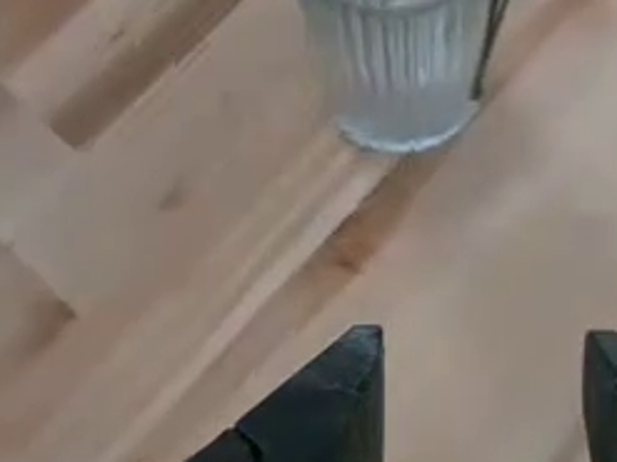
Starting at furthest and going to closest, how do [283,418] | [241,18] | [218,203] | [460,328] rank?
[241,18] > [218,203] > [460,328] > [283,418]

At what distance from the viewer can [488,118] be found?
11.12 inches

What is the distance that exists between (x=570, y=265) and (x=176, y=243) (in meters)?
0.13

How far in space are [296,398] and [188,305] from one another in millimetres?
195

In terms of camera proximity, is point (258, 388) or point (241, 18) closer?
point (258, 388)

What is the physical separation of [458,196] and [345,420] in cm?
20.5

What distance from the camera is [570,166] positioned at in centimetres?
27.3

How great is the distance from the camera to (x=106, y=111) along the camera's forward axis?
0.30 metres

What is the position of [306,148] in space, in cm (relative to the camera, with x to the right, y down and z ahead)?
(0.0, -2.9, 28.8)

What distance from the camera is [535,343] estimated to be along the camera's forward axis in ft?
0.84

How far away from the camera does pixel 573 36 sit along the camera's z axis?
289 millimetres

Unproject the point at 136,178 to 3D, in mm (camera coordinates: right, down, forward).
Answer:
(-59, -18, 293)

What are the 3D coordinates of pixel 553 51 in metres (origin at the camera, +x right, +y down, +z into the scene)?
(0.090, -0.066, 0.288)

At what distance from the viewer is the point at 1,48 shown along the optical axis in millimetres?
317

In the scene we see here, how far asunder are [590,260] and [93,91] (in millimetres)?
187

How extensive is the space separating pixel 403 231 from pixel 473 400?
6.1cm

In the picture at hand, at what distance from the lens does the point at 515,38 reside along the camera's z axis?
29.1 centimetres

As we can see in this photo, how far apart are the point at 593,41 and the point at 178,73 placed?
15.3cm

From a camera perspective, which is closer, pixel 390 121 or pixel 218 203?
pixel 390 121

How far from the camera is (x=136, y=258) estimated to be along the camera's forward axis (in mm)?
283

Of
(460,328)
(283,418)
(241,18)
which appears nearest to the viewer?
(283,418)

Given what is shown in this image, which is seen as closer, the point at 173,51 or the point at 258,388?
the point at 258,388

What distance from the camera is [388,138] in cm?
27.6
